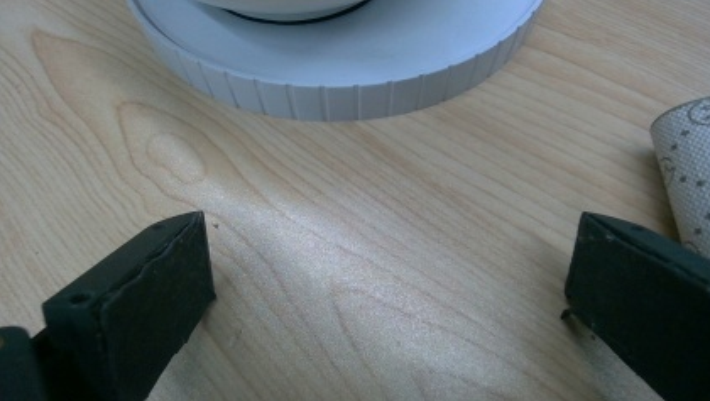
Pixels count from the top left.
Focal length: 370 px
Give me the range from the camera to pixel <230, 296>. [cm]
9.5 cm.
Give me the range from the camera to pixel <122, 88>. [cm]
12.8 cm.
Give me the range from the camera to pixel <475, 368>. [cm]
8.7 cm.
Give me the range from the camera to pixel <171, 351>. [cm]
6.9 cm.
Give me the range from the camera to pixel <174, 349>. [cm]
7.0 cm.
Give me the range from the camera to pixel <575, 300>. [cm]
8.2 cm.
